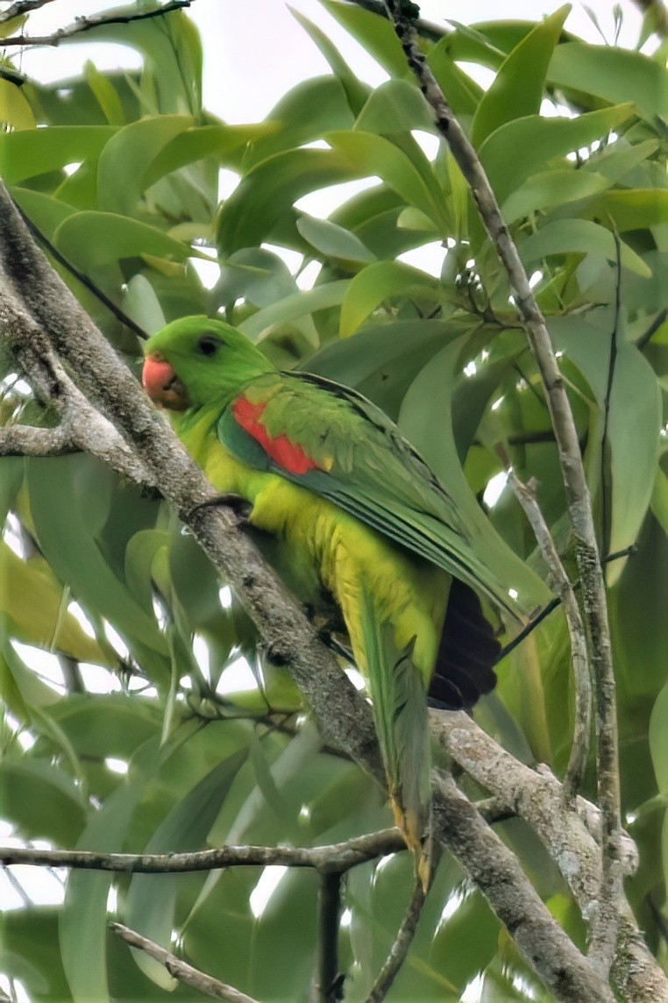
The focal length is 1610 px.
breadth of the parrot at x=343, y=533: 9 cm.
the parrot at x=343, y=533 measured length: 30 cm.
